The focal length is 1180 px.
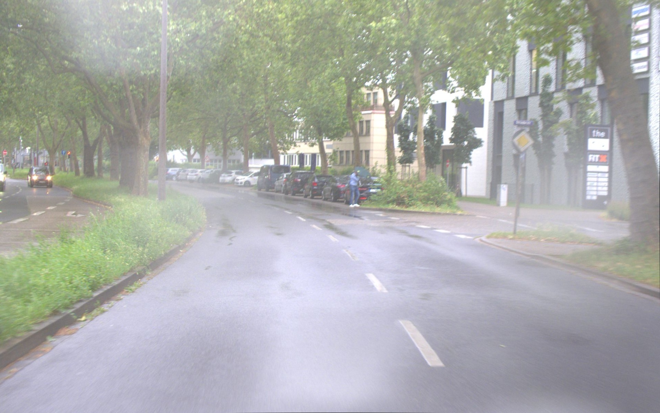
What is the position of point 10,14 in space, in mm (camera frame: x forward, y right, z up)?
(52864, -14235, 8364)

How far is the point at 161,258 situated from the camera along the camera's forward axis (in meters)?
19.3

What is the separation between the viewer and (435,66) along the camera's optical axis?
53528mm

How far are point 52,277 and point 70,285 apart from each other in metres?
0.23

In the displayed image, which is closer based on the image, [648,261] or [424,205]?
[648,261]

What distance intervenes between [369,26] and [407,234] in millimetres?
28718

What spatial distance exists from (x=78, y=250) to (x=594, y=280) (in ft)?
24.2

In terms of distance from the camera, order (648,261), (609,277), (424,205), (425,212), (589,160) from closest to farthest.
(609,277), (648,261), (425,212), (424,205), (589,160)

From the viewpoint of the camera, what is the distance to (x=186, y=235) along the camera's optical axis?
80.9 feet

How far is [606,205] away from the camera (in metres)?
51.5

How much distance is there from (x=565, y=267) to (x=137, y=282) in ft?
24.1

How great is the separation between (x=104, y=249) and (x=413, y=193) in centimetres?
3456

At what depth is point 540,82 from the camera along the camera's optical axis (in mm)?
72409

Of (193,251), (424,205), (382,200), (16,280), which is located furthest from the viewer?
(382,200)

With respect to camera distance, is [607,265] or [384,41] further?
[384,41]

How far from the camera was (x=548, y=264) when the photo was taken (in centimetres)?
2017

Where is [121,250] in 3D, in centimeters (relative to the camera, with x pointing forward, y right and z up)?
(1700, -298, -68)

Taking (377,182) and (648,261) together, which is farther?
(377,182)

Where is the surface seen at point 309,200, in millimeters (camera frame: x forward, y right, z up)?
(75790, -1181, 150)

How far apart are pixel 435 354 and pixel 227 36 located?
168ft

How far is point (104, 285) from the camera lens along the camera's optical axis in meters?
14.1

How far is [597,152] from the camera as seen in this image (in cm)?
5264

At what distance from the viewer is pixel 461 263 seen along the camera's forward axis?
19.9 m
